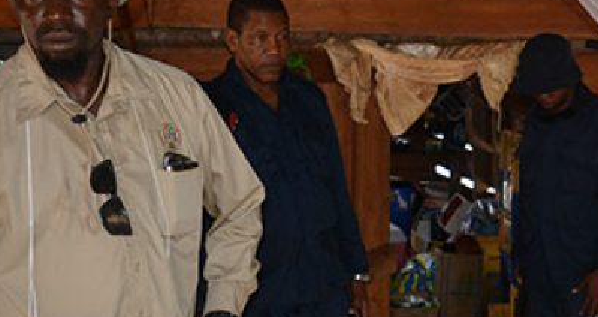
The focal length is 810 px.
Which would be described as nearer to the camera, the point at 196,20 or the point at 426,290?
the point at 196,20

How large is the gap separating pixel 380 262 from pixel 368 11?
1.29 meters

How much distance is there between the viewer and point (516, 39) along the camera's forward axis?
4246 millimetres

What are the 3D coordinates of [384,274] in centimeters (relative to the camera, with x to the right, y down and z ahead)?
(45, 60, 420)

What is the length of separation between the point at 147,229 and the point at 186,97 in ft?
1.31

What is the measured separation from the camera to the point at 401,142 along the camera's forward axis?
36.2ft

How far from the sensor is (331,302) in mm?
3009

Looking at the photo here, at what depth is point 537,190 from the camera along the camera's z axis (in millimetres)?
3620

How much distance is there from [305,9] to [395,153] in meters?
6.85

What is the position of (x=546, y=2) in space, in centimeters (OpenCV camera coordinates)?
(131, -83, 424)

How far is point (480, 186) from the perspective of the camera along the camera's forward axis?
895 centimetres

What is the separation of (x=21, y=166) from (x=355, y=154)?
2.47m

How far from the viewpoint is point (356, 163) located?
4181 millimetres

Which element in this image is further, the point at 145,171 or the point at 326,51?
the point at 326,51

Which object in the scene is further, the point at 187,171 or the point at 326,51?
the point at 326,51

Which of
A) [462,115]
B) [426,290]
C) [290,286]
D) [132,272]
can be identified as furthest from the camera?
[462,115]

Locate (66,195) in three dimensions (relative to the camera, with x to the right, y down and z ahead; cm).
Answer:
(-51, 8, 188)

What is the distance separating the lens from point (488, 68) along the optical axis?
4.26 m

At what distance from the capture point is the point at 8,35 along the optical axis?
411cm

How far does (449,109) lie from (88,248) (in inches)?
329

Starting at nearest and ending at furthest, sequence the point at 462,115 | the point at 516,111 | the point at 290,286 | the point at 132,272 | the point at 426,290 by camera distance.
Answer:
the point at 132,272, the point at 290,286, the point at 516,111, the point at 426,290, the point at 462,115

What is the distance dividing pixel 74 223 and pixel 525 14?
304 centimetres

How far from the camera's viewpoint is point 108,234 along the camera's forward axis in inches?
74.1
